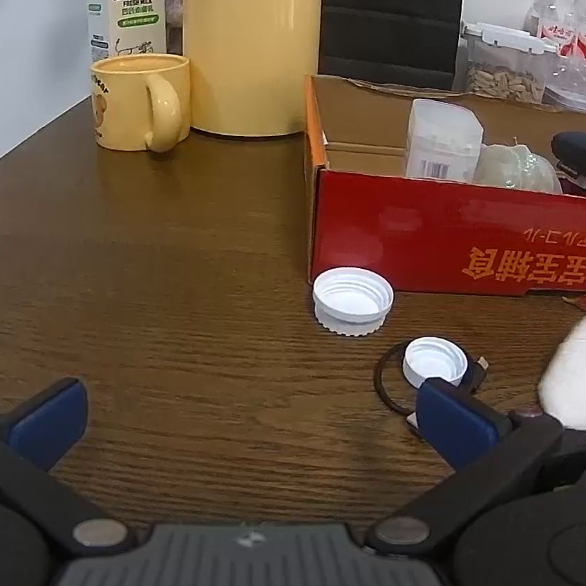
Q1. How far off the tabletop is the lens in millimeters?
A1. 168

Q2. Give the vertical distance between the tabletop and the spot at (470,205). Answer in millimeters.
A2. 59

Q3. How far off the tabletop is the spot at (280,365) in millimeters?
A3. 0

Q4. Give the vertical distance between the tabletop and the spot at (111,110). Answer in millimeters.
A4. 40

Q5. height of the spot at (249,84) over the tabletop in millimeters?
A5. 55

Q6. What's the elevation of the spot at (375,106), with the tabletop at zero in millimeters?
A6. 47

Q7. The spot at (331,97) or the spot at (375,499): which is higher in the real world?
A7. spot at (331,97)

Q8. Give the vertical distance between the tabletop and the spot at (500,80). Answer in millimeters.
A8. 63

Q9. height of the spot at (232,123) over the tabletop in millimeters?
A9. 16

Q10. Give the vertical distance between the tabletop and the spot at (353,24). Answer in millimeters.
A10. 103

